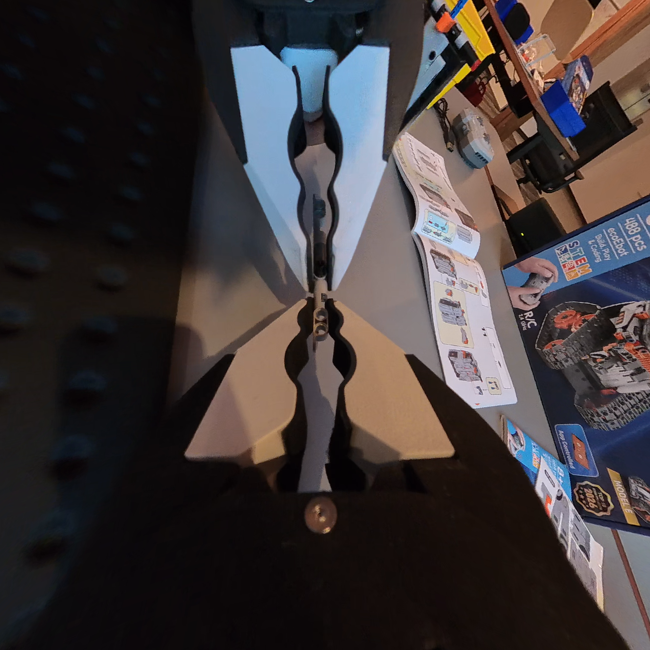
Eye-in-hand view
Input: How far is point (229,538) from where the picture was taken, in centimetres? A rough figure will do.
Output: 5 cm.
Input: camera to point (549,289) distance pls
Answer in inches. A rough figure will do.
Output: Its depth is about 14 in.
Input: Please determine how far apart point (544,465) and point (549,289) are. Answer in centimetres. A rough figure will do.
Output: approx 21 cm
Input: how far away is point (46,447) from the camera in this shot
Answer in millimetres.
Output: Around 85 mm.
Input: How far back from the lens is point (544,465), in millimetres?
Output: It's roughly 283 mm from the lens.
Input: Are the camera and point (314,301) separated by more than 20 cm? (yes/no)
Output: No
